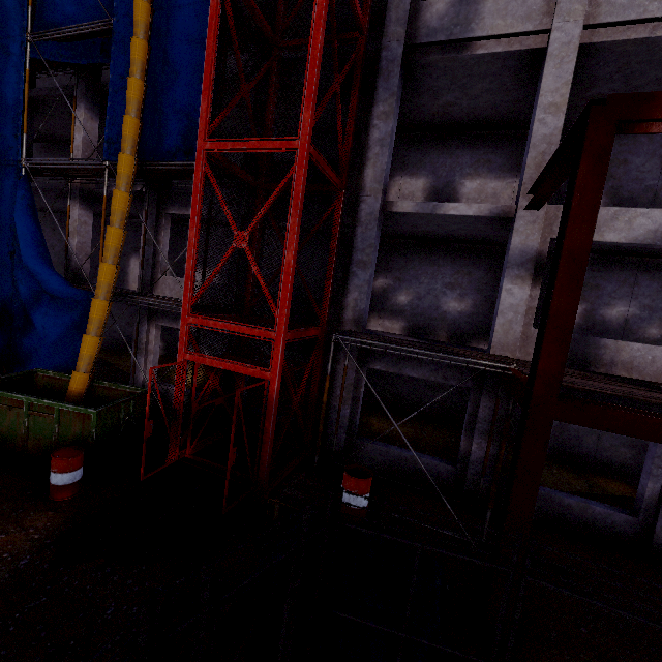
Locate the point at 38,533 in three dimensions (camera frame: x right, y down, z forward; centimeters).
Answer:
(-526, 364, 596)

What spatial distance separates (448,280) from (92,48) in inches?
563

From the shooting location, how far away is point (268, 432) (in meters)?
7.36

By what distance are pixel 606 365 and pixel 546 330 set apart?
472 cm

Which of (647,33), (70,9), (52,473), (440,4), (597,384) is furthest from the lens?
(70,9)

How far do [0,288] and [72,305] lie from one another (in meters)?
4.06

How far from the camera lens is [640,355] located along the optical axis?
752 centimetres

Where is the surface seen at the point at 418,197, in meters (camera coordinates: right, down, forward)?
(3.36, -5.15, 12.73)

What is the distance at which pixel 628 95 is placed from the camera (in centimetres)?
418

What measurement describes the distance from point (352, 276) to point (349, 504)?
669cm

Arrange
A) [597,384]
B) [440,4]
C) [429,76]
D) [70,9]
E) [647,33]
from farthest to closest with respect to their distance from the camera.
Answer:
1. [70,9]
2. [429,76]
3. [440,4]
4. [647,33]
5. [597,384]

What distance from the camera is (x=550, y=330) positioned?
459cm

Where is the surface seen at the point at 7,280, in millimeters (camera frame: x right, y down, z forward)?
(-11627, -1805, 11906)

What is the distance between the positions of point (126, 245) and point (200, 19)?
12.4 metres

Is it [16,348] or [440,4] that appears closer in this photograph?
[440,4]

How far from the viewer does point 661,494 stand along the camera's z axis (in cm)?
746

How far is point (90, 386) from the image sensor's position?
9352 millimetres

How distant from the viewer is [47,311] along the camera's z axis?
1102 cm

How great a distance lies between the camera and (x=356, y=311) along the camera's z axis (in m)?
9.51

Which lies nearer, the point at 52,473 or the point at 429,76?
the point at 52,473

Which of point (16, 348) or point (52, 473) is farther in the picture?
point (16, 348)

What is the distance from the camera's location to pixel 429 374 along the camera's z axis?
29.8ft

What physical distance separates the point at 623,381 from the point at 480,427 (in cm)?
317
